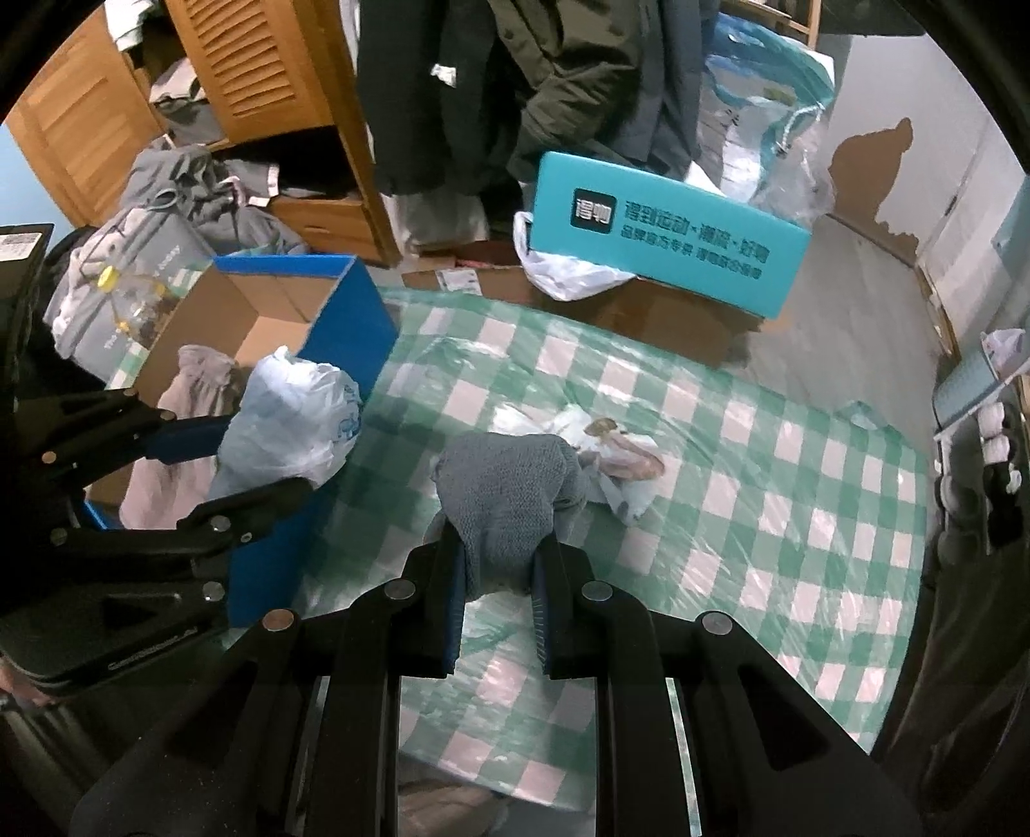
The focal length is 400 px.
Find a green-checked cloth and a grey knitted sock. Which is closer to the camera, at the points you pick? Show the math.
Green-checked cloth: at (785, 518), depth ≈ 27.9 cm
Grey knitted sock: at (506, 492), depth ≈ 10.7 cm
Compare the depths: 10.7 < 27.9
Closer: grey knitted sock
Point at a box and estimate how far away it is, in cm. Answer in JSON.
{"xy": [649, 225], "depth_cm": 40.4}
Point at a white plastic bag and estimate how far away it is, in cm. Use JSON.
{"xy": [298, 420], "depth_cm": 14.1}
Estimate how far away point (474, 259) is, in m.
0.791
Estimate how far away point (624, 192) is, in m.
0.387
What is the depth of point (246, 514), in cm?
12.1
